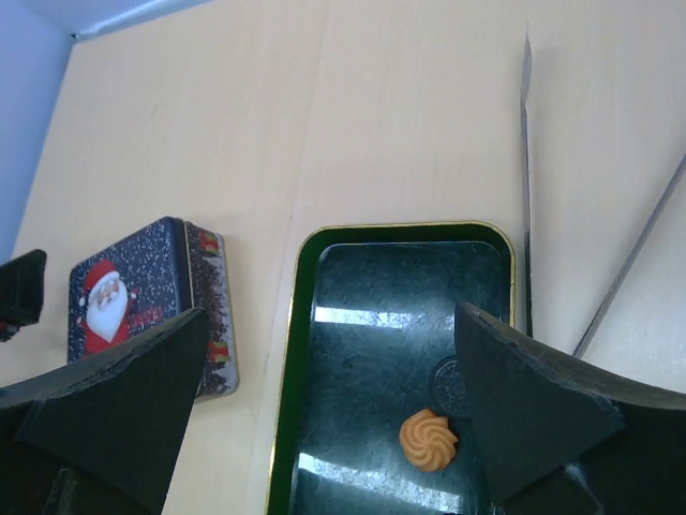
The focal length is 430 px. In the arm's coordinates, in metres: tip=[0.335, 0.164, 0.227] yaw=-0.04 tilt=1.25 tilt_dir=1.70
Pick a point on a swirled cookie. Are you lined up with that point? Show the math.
Swirled cookie: at (430, 441)
Where the gripper would land if lowered straight down: (461, 362)
Error right in the image ≈ -0.026 m
Error up in the image ≈ -0.055 m
Image right, in the arm's axes = (cos(yaw), sin(yaw)) = (cos(-0.04), sin(-0.04)) = (0.999, -0.040)
Image up, in the arm's axes = (-sin(yaw), cos(yaw)) = (0.040, 0.999)
Move = error right × image right + error up × image up = -0.026 × (0.999, -0.040) + (-0.055) × (0.040, 0.999) = (-0.028, -0.054) m
Target = tip + move = (0.335, 0.164) + (-0.028, -0.054) = (0.307, 0.110) m
Distance to move = √((-0.028)² + (-0.054)²) = 0.061 m
Lined up (within 0.02 m)? 0.061 ≥ 0.02, so no
